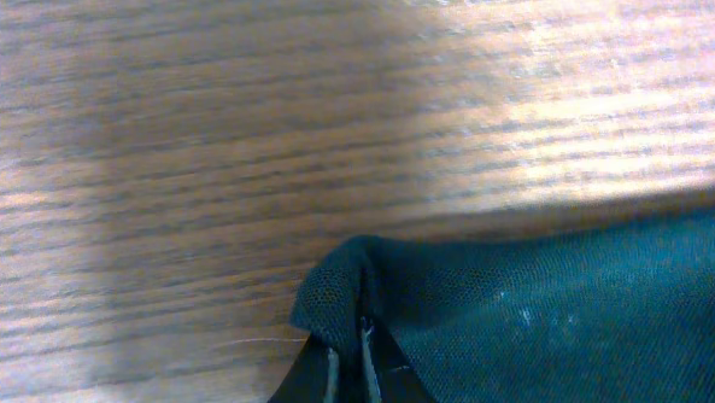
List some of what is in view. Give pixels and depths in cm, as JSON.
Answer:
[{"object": "black fabric", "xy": [541, 316], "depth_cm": 10.3}]

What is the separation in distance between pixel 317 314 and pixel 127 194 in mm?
54

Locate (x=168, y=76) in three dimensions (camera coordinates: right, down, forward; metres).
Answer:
(-0.045, -0.030, 0.091)

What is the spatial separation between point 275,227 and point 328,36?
0.048 meters

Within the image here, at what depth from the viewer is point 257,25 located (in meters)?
0.092

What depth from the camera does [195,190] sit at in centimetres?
9.4

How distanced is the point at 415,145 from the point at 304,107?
2.9cm

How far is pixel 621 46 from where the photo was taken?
4.00 inches

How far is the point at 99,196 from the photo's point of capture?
92 millimetres

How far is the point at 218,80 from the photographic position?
92 mm

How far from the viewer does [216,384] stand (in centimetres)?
9.9

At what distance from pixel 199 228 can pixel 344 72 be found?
5.2cm

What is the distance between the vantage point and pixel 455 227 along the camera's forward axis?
3.99 inches

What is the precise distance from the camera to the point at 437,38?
9.7 cm

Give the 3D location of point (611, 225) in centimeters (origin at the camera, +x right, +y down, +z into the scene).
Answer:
(6.9, 0.6, 10.6)
